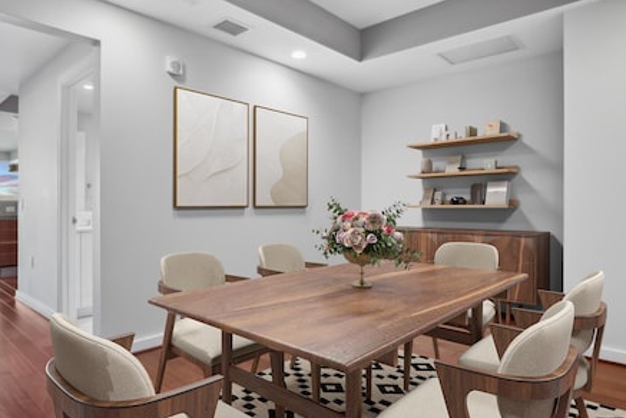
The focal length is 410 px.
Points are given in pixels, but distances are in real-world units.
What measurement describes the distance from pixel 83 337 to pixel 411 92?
5.05 m

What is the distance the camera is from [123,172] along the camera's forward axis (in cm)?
303

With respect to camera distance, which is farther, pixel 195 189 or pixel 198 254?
pixel 195 189

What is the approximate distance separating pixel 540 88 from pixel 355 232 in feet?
11.6

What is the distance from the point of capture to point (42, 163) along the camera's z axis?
408 cm

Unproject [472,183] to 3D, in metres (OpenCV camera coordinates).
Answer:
(1.75, -0.28, 4.82)

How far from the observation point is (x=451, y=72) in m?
4.92

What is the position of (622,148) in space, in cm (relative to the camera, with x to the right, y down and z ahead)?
(220, -44, 321)

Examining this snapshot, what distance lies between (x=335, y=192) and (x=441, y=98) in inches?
65.5

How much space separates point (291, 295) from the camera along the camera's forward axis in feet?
5.94

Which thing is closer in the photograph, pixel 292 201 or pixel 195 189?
pixel 195 189

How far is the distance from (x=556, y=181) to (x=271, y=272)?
3.28 meters

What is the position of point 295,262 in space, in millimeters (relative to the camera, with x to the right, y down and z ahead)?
(-137, 389, 2965)

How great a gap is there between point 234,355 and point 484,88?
13.7 feet

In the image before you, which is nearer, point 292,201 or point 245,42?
point 245,42

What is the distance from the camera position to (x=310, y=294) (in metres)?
1.86

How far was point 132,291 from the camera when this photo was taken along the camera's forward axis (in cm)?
309

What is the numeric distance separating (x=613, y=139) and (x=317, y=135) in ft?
8.96

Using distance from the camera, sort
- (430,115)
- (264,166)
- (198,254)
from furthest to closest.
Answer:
1. (430,115)
2. (264,166)
3. (198,254)

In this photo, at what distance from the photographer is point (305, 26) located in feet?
12.1

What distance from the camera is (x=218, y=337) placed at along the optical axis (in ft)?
6.66

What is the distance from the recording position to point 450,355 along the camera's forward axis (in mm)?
3241

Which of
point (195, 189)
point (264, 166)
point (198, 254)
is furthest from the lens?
point (264, 166)
